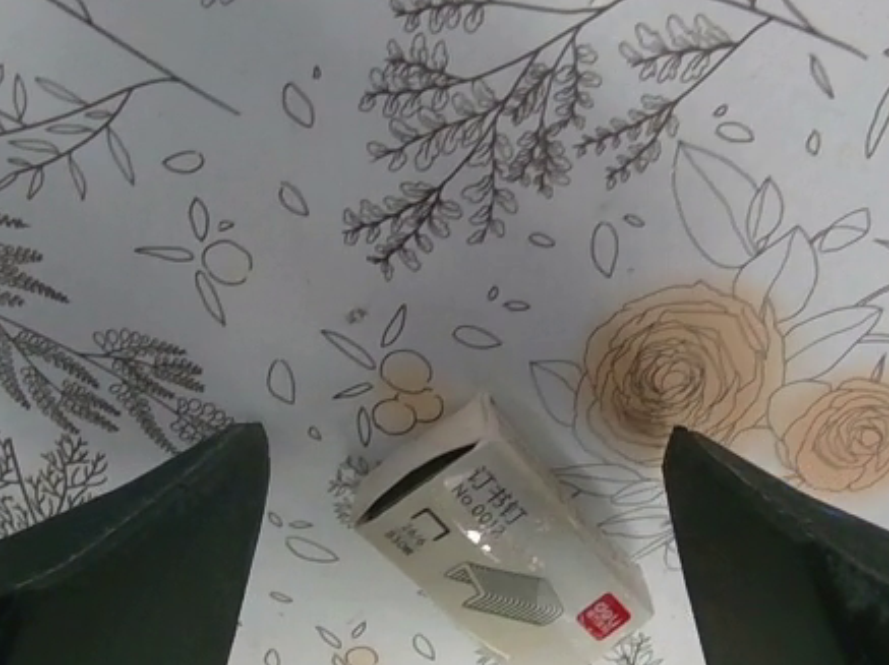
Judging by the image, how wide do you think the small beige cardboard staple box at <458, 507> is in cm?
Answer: 3.1 centimeters.
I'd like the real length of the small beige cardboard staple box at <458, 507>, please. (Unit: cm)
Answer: 5.6 centimeters.
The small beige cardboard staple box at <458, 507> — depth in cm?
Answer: 13.9 centimeters.
